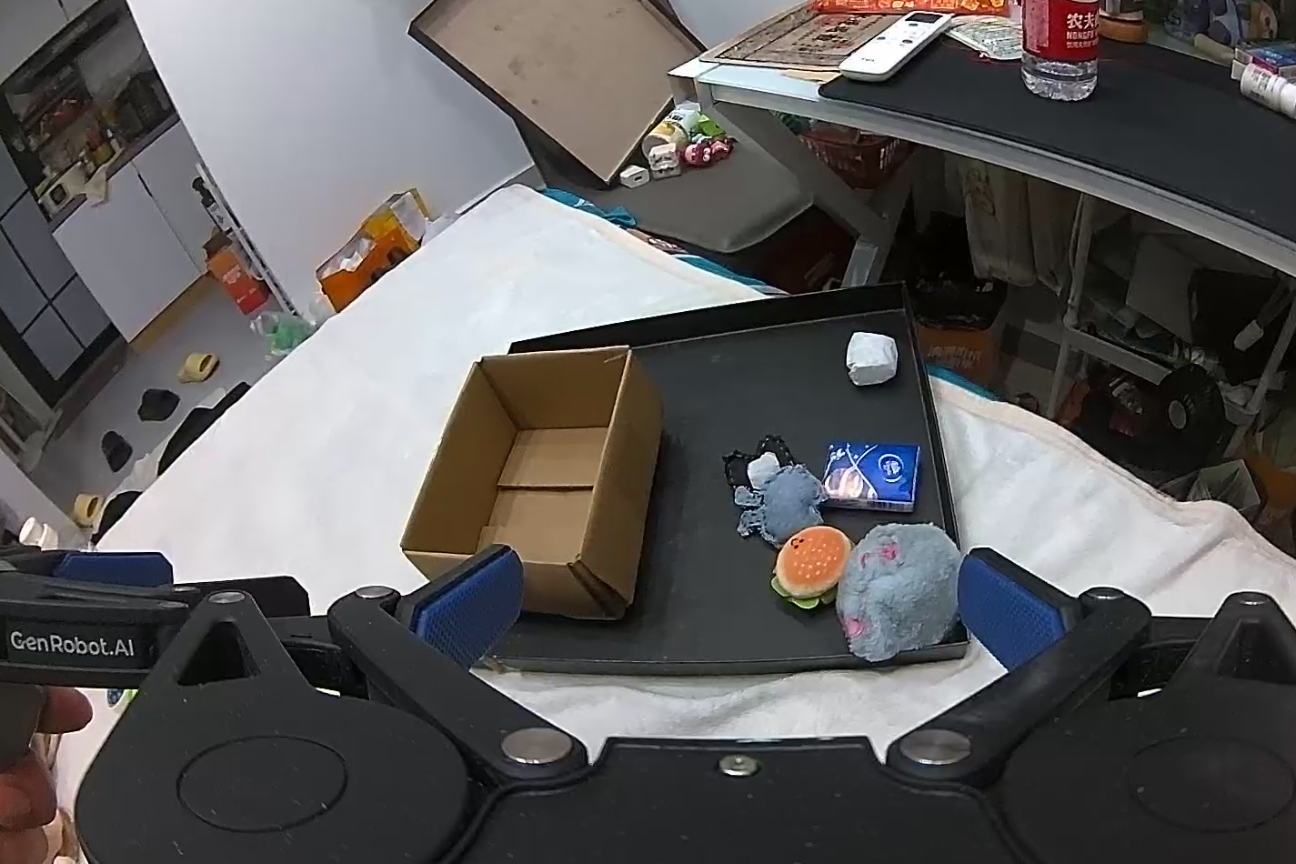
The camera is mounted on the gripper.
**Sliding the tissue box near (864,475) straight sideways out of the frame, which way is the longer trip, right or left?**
left

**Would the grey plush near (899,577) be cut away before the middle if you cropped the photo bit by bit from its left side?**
no

